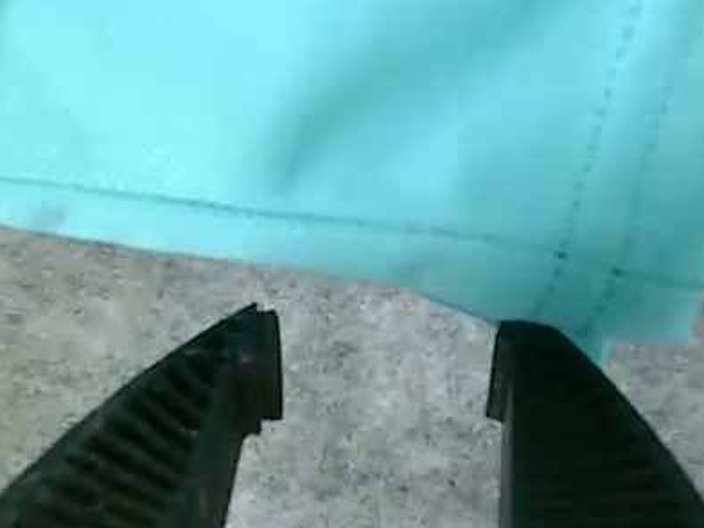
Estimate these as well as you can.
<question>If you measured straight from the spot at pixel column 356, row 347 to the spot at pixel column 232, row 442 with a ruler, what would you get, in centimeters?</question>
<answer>4.4</answer>
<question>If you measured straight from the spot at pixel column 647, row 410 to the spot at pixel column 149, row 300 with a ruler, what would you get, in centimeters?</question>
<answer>9.5</answer>
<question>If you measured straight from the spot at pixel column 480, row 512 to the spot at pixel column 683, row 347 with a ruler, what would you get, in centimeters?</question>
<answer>5.3</answer>
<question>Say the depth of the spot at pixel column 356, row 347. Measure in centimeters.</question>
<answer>15.3</answer>
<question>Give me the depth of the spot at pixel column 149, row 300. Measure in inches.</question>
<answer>5.9</answer>
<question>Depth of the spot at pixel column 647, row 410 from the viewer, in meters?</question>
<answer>0.157</answer>
